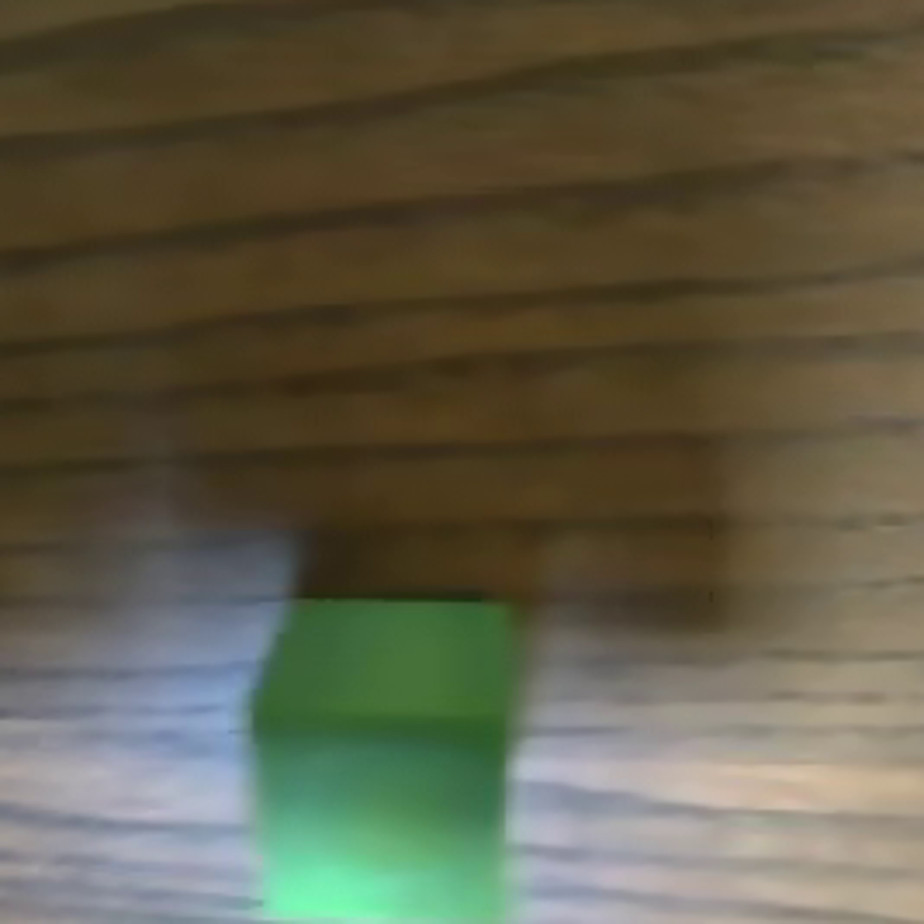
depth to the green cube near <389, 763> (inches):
4.4
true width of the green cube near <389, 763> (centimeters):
2.5
